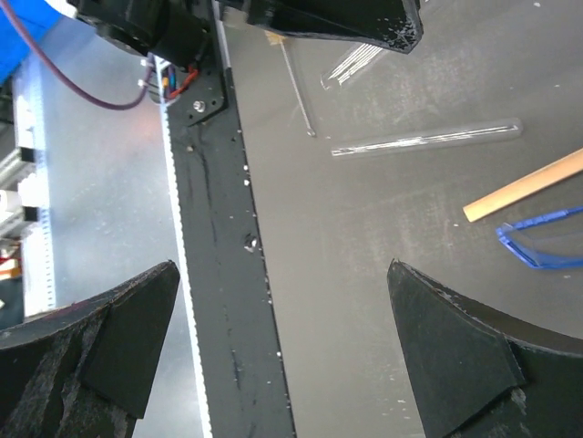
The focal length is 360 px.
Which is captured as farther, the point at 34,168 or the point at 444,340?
the point at 34,168

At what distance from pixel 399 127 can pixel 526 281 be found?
15.6 centimetres

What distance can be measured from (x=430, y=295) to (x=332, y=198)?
0.24 meters

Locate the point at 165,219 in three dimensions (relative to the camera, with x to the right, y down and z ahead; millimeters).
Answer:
(-166, -3, 469)

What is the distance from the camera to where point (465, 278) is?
0.28 m

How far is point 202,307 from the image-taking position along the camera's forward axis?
424 millimetres

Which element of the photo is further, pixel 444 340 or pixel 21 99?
pixel 21 99

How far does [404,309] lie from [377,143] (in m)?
0.22

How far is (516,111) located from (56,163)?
714mm

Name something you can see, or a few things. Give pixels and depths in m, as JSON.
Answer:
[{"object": "black base rail", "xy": [223, 301], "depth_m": 0.407}]

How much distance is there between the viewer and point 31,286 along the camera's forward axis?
0.68 m

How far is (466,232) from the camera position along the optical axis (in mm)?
276

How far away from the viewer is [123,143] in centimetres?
53.3

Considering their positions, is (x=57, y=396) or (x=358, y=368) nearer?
(x=57, y=396)

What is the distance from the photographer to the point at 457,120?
28.2 centimetres

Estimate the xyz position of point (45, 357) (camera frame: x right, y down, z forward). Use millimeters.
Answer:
(-47, 26, 68)

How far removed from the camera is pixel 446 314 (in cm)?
9.7

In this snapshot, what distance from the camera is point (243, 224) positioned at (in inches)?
15.69
